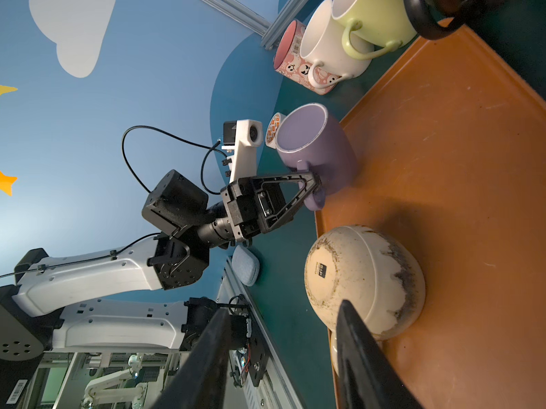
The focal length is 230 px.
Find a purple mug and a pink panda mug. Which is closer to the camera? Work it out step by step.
Purple mug: at (314, 147), depth ≈ 25.8 cm
Pink panda mug: at (291, 65), depth ≈ 41.9 cm
Compare the depths: 25.8 < 41.9
Closer to the camera: purple mug
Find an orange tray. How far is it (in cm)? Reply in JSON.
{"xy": [475, 182], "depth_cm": 20.1}
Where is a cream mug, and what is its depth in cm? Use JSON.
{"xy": [322, 50], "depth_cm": 34.4}
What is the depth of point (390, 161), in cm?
28.6
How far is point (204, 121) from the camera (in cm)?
73.6
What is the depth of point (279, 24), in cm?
66.2
